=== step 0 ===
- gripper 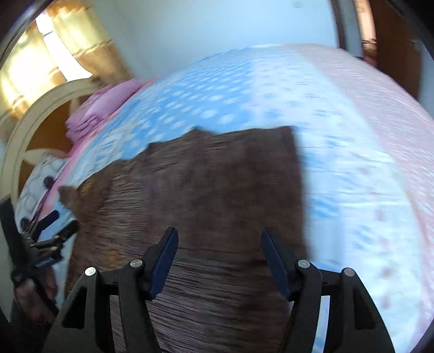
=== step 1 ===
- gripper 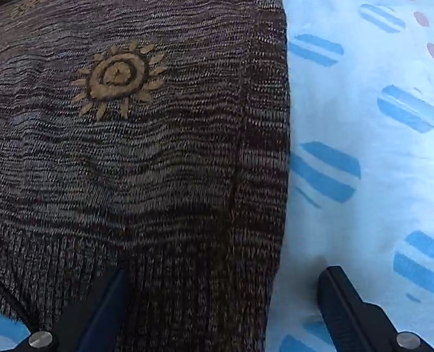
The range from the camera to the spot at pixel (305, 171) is 130 mm.
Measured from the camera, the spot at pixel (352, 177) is 125 mm away.
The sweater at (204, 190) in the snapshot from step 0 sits 213 mm from the camera.
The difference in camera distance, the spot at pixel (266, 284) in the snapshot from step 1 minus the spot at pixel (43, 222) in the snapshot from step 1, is -24 mm.
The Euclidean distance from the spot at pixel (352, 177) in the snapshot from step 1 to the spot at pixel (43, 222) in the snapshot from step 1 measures 130 mm.
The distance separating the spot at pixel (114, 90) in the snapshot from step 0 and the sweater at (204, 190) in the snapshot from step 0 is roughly 1228 mm.
